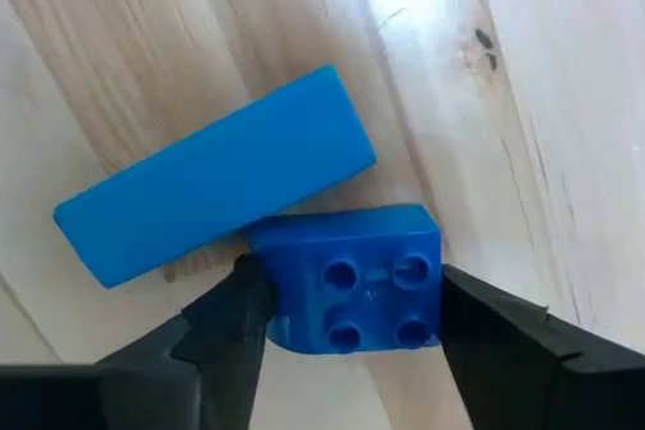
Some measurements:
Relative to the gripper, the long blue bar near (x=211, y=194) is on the left.
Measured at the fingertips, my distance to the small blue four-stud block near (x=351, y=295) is 1.7 centimeters.
